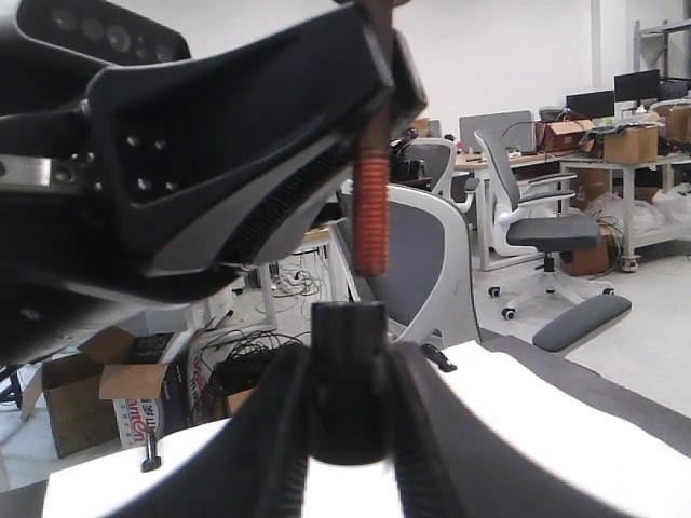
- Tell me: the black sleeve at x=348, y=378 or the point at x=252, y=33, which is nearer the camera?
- The nearer one is the black sleeve at x=348, y=378.
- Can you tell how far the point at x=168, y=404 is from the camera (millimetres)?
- The camera is 1870 millimetres from the point at x=168, y=404.
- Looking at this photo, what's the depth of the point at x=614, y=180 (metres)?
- About 3.334 metres.
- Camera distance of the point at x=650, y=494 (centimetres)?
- I'd say 48.1 centimetres.
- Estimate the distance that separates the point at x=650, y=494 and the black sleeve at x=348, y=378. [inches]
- It comes to 20.0 inches.
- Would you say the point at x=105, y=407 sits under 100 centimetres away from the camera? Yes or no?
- no
